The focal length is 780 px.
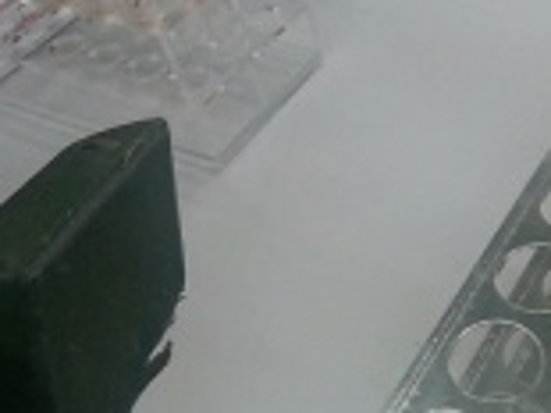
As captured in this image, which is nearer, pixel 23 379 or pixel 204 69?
pixel 23 379

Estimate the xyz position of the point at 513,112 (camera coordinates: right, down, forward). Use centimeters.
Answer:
(10.0, -3.9, 31.1)

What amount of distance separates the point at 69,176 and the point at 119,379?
2.2 centimetres

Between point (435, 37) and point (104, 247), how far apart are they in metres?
0.30

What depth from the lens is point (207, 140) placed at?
33.0 centimetres

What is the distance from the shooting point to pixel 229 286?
0.930 feet

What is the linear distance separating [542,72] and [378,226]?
10.9 cm

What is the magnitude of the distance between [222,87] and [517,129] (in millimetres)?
120

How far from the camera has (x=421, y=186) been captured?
0.29 metres

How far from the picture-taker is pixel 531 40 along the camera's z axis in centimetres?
34.1

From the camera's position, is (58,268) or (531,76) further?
(531,76)

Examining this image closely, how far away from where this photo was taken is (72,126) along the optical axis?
14.77 inches

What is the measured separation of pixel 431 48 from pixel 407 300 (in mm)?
145

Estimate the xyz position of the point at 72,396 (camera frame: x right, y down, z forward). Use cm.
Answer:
(-1.8, 1.8, 7.7)

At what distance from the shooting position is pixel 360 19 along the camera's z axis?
384 mm

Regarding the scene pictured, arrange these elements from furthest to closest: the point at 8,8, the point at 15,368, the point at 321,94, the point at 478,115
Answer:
the point at 8,8
the point at 321,94
the point at 478,115
the point at 15,368

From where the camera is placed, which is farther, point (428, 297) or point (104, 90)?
point (104, 90)

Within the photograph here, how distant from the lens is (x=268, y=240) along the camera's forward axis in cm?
29.4

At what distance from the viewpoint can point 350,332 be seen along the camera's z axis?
0.26m

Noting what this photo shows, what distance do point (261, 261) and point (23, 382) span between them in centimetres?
21.4

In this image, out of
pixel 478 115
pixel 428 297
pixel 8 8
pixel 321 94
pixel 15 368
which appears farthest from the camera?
pixel 8 8

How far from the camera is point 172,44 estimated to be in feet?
0.94

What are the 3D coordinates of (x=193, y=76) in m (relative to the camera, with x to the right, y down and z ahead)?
(-0.031, -0.052, 0.314)
